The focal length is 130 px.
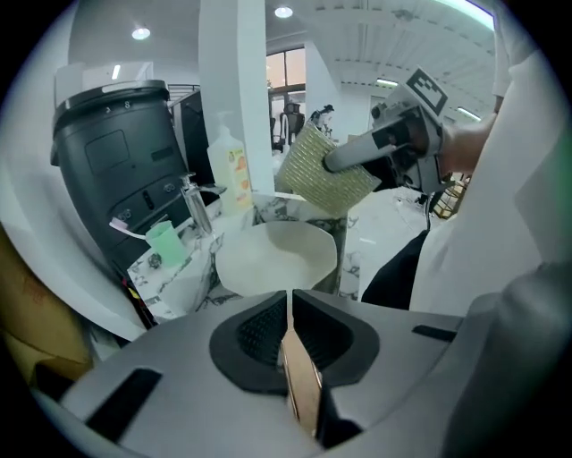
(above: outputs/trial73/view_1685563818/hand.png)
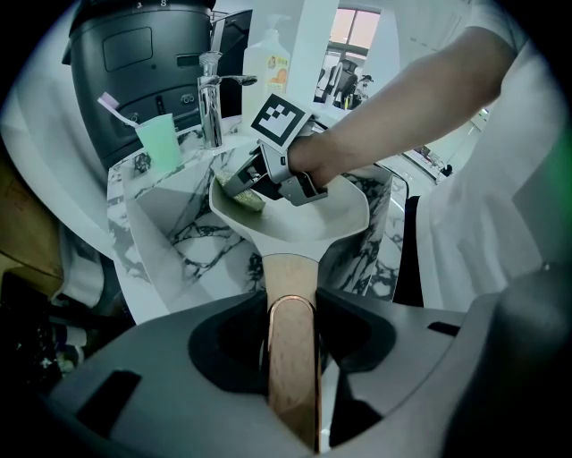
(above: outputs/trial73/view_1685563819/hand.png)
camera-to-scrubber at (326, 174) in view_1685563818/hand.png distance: 6 in.
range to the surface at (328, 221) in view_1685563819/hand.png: 13 in.
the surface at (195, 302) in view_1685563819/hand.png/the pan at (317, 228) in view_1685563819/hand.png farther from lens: The pan at (317, 228) in view_1685563819/hand.png.
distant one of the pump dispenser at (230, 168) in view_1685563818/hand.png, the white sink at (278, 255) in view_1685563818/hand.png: The white sink.
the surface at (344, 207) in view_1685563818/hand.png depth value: 7 in.
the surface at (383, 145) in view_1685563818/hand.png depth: 4 in.
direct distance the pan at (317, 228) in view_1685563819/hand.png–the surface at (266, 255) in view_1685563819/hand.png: 8 in.
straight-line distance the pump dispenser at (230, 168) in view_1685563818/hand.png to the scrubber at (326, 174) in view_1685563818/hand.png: 12 in.
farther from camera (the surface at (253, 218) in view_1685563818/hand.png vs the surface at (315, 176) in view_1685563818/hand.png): The surface at (253, 218) in view_1685563818/hand.png.
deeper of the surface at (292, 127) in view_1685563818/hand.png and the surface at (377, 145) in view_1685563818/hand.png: The surface at (292, 127) in view_1685563818/hand.png.
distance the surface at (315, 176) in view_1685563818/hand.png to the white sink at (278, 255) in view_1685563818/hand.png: 13 in.
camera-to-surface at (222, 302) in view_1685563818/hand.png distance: 13 in.
